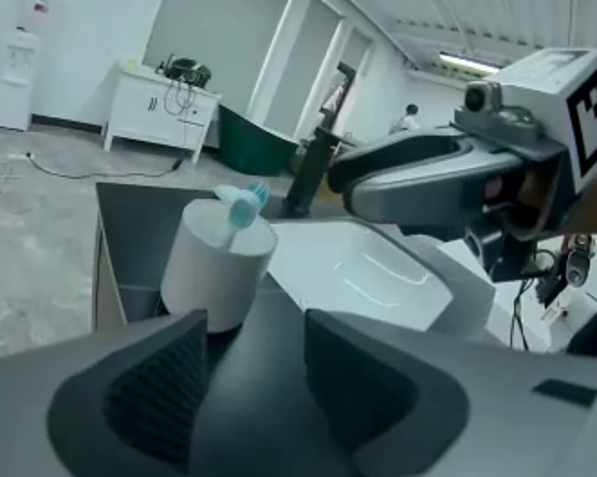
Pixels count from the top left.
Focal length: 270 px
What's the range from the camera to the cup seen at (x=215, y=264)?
By my estimate, the cup seen at (x=215, y=264) is 18.3 centimeters from the camera.
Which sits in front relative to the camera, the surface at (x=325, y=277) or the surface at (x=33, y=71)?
In the depth comparison of the surface at (x=325, y=277) and the surface at (x=33, y=71), the closer one is the surface at (x=325, y=277).
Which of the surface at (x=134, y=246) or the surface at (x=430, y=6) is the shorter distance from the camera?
For the surface at (x=134, y=246) versus the surface at (x=430, y=6), closer to the camera is the surface at (x=134, y=246).
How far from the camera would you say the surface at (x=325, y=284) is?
The z-distance from the camera to the surface at (x=325, y=284) is 40.6 centimeters.
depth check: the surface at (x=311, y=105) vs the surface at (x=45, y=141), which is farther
Comparing how far the surface at (x=311, y=105) and the surface at (x=45, y=141) are from the camera, the farther is the surface at (x=311, y=105).
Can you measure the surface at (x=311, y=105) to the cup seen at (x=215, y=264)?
A string stretched from the surface at (x=311, y=105) to the cup seen at (x=215, y=264) would measure 428.8 centimeters.
